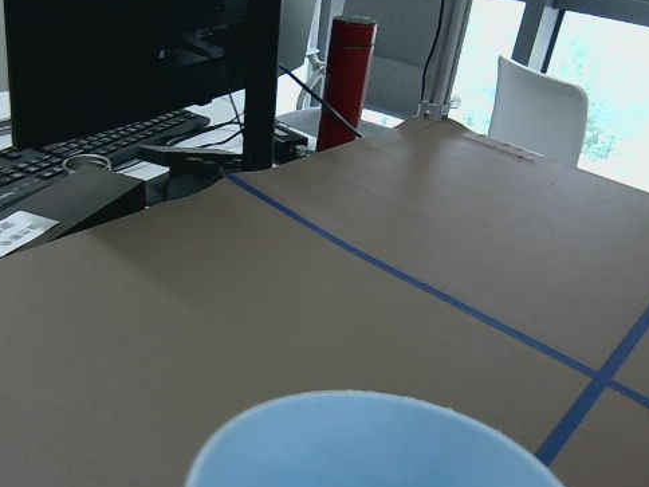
The estimated distance from the monitor located at (140, 46) to pixel (600, 434) is 55.2 centimeters.
From the viewpoint of this photo, the monitor located at (140, 46) is 64.6 centimeters away.
Of pixel (428, 133) and pixel (600, 434), the one in front from the camera's view is pixel (600, 434).
Looking at pixel (208, 124) and pixel (232, 374), the camera sits closer to pixel (232, 374).
Pixel (571, 464) lies at roughly 37.2 centimeters from the camera.
Pixel (393, 366) sits 43.0 centimeters from the camera.
Pixel (443, 319) sits 48.5 centimeters from the camera.
